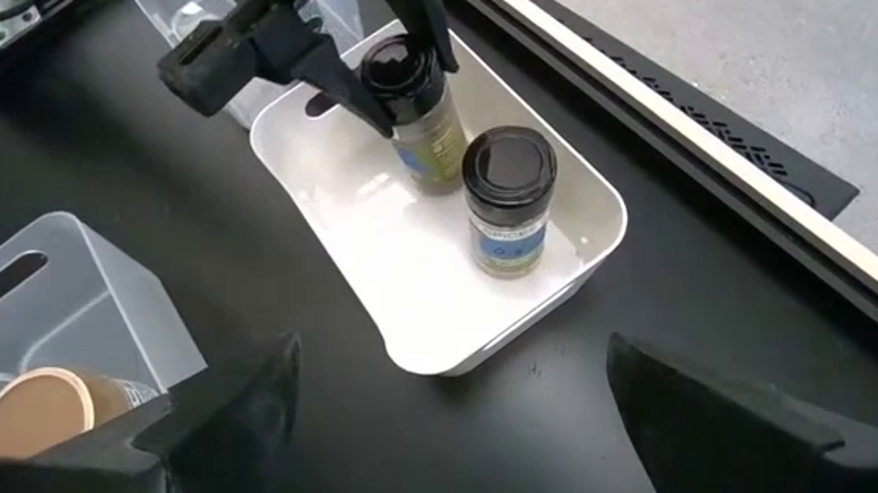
1. Would the tool's pointing direction hit within 1.4 cm of the jar near (424, 122)?
no
2. Teleop check — nudging the hand 12 cm forward, would it still be short of the jar near (424, 122)?
yes
